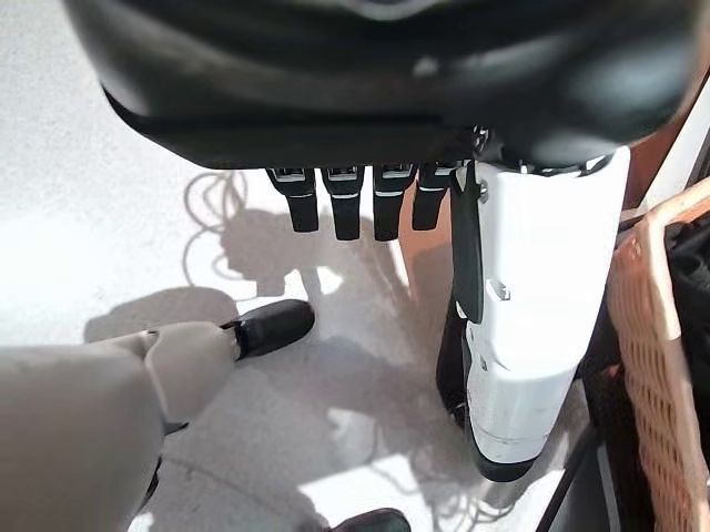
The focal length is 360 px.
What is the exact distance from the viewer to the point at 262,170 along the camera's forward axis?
0.52 metres

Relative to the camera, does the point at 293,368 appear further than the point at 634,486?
Yes

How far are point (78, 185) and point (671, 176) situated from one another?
103.9 cm

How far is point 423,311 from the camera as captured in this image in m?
0.55

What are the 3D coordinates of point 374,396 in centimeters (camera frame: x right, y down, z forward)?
(1.4, 19.4, 51.4)

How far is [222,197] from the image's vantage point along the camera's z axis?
0.50 m

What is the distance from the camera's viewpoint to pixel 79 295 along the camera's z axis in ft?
1.45

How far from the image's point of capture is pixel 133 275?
46.0cm

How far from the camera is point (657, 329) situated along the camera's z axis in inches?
7.80

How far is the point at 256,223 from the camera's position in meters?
0.51

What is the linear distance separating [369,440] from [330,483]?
0.249 ft

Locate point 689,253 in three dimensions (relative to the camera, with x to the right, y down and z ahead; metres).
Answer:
(0.219, -0.005, 0.240)

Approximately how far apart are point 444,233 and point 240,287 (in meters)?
0.33

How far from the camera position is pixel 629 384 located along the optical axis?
0.835 ft

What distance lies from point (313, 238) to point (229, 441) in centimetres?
29.2

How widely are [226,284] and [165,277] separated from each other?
0.248ft

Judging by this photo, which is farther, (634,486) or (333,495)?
(333,495)

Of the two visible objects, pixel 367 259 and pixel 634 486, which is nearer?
pixel 634 486

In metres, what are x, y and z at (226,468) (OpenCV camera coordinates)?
(-0.177, 0.267, 0.462)

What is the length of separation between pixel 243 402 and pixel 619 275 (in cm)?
44.2

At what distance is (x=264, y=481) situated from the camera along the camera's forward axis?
1.543ft
